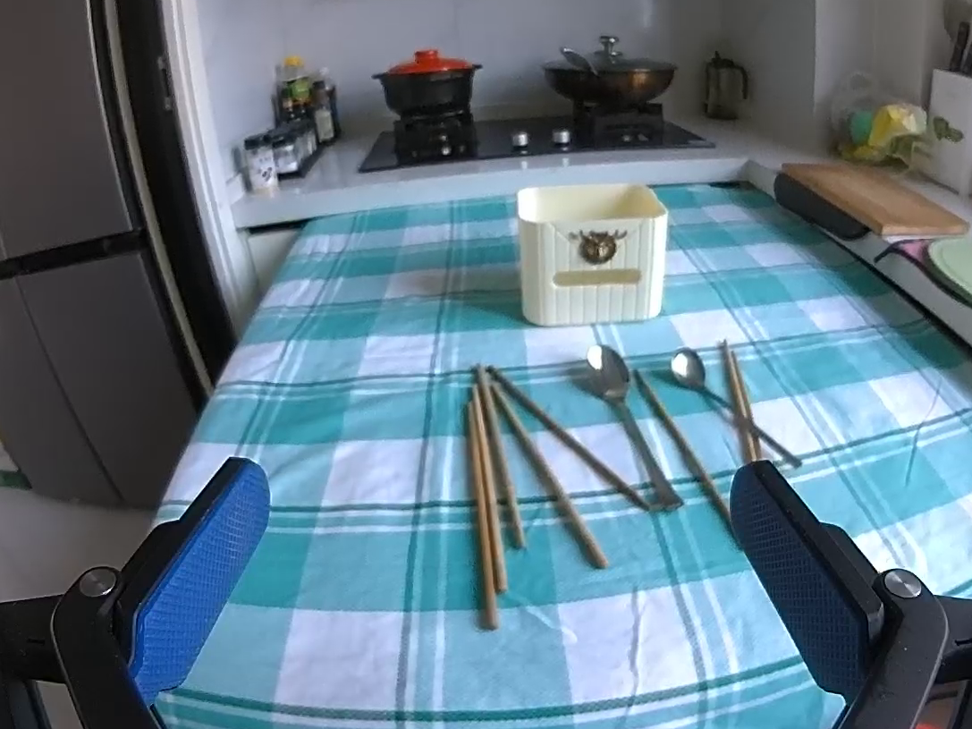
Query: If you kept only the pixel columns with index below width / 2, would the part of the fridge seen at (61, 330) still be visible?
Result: Yes.
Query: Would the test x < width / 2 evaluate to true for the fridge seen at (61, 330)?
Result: Yes.
